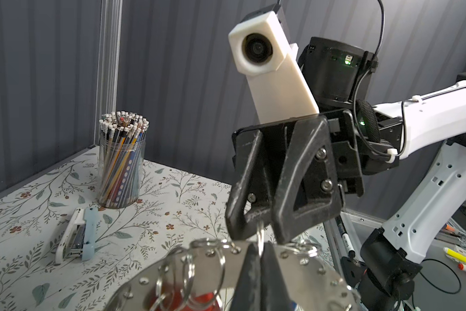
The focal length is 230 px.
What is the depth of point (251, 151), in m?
0.158
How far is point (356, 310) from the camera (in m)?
0.107
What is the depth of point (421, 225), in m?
0.384
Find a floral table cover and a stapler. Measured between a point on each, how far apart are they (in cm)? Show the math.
Floral table cover: at (1, 285), depth: about 32.8 cm
Stapler: at (78, 238), depth: about 39.7 cm
Difference across the image: about 6.4 cm
Depth difference = 39.7 - 32.8 = 6.9 cm
Total distance = sqrt(difference across the image^2 + depth difference^2) = sqrt(6.4^2 + 6.9^2) = 9.4 cm
